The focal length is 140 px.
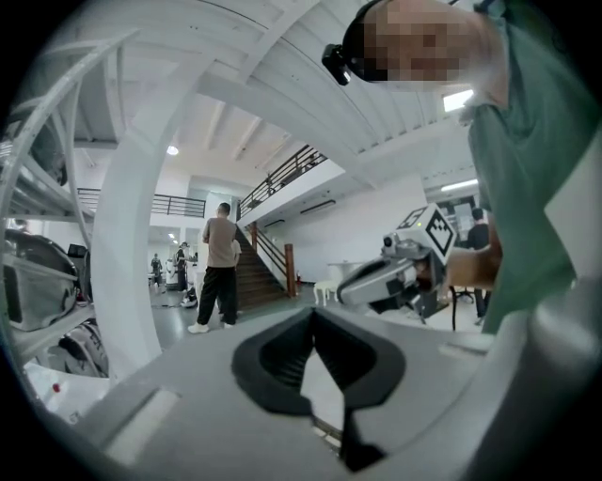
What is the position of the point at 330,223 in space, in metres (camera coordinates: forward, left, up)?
(3.738, -0.643, 0.448)

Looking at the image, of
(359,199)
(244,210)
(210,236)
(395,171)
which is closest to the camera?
(210,236)

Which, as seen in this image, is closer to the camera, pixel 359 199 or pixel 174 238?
pixel 359 199

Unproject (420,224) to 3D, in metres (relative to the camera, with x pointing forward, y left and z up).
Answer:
(0.161, -0.155, 0.021)

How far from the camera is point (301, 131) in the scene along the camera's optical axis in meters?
1.387

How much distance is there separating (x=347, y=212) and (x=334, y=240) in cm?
80.3

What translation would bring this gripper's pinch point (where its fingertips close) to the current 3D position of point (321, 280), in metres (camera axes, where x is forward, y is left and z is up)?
(3.813, -0.408, -1.103)

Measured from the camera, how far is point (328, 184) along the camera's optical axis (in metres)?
2.746

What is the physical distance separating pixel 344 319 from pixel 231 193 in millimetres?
6535

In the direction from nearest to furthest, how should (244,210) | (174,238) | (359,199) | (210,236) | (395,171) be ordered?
(210,236) → (395,171) → (359,199) → (174,238) → (244,210)

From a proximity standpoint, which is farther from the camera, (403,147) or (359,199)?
(359,199)

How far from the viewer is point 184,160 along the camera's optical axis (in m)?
3.830

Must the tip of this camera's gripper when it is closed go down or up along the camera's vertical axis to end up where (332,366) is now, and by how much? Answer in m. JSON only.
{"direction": "down", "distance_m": 0.038}

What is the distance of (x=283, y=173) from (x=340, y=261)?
3019 millimetres

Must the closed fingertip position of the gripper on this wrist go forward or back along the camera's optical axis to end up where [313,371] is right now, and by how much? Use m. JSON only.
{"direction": "forward", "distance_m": 0.152}

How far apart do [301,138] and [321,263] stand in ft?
10.160

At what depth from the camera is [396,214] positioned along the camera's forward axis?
9.143ft

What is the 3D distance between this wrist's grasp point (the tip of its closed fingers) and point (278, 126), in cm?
174.7

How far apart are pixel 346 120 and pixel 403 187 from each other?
2.079m

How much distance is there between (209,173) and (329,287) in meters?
5.809

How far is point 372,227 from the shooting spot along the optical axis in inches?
122.47

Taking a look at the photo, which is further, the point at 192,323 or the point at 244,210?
the point at 244,210

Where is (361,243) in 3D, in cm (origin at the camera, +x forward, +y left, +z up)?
(325.8, -131.5, -9.5)

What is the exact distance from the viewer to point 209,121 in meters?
3.103

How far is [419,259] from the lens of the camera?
15.4 centimetres

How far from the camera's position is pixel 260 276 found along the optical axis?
335.3cm

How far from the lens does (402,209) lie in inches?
106.66
